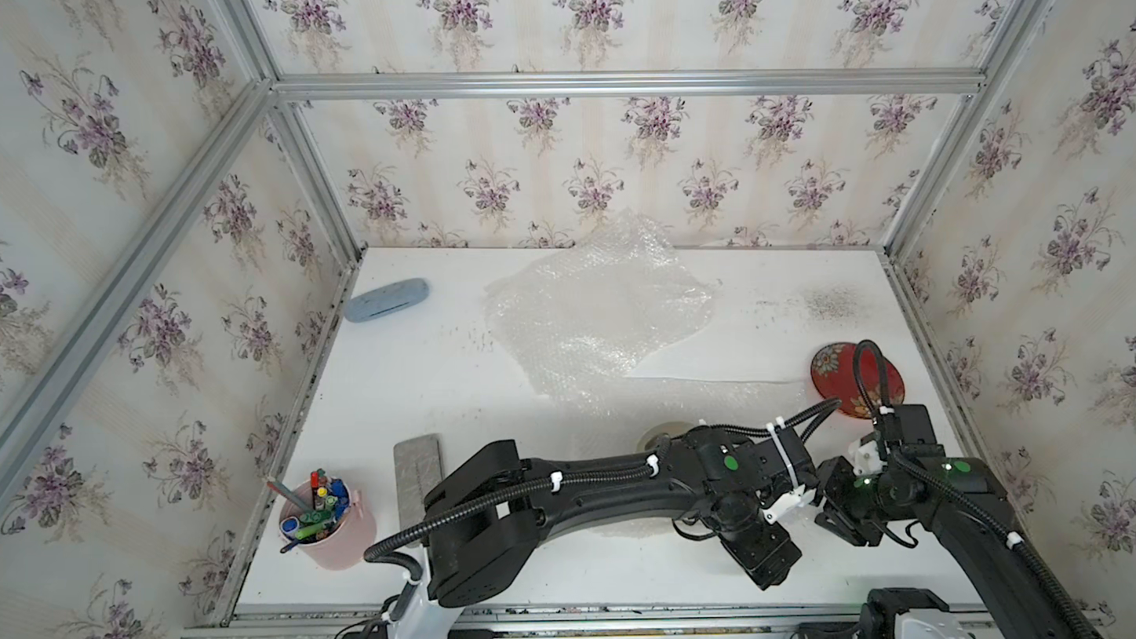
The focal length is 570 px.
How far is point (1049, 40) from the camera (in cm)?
86.8
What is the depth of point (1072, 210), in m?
0.835
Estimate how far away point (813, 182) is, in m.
1.160
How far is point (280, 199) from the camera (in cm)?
101.7
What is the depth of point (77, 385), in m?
0.578
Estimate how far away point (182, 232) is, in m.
0.726
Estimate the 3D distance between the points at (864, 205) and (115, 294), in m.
1.233
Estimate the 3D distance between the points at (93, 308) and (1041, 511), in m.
1.301
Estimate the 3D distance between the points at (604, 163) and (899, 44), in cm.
53.9
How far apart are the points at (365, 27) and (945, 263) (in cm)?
113.0
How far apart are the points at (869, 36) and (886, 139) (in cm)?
21.0
